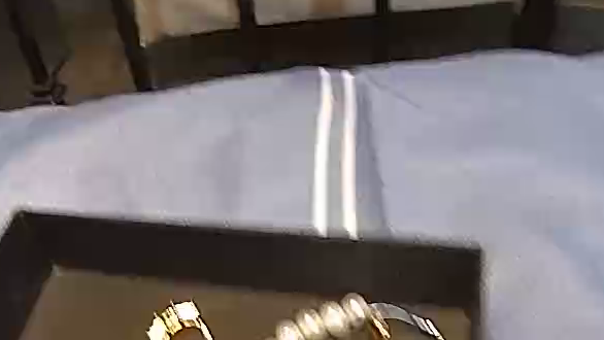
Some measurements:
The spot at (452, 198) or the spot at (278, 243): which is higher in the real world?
Of the spot at (452, 198) and the spot at (278, 243), the spot at (278, 243) is higher.
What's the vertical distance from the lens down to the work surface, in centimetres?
The camera is 20.6 cm above the work surface.
